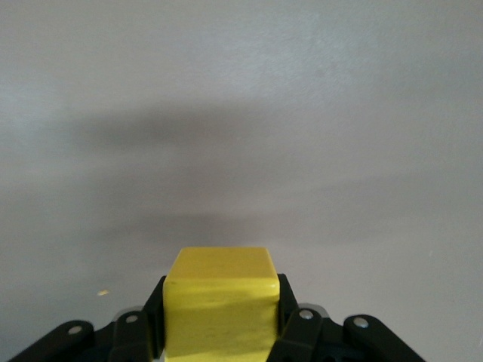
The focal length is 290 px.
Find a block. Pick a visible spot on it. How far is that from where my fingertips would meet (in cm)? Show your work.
Where the fingertips would meet: at (224, 288), depth ≈ 16.4 cm
Block: at (220, 290), depth ≈ 12.4 cm
Forward = object depth - fingertip depth = 12.4 - 16.4 = -4.0 cm
Right of the fingertips ≈ 0.1 cm
Down from the fingertips ≈ -1.4 cm
Straight-line distance = √(forward² + right² + down²) = √((-4.0)² + 0.1² + (-1.4)²) = 4.2 cm
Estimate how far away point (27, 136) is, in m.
0.230
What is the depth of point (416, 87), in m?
0.226
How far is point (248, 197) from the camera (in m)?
0.250
